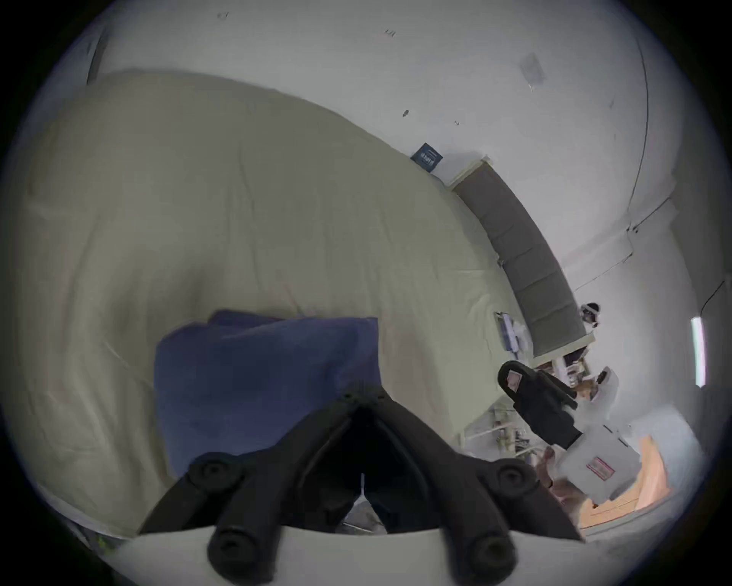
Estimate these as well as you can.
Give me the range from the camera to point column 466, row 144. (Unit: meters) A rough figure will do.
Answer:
1.01
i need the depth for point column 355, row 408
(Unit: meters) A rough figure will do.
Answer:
0.08
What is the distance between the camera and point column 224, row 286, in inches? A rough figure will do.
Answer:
7
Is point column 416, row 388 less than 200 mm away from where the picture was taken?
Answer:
No
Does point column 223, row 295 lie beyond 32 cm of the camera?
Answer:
No
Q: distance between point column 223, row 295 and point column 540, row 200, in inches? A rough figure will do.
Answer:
96
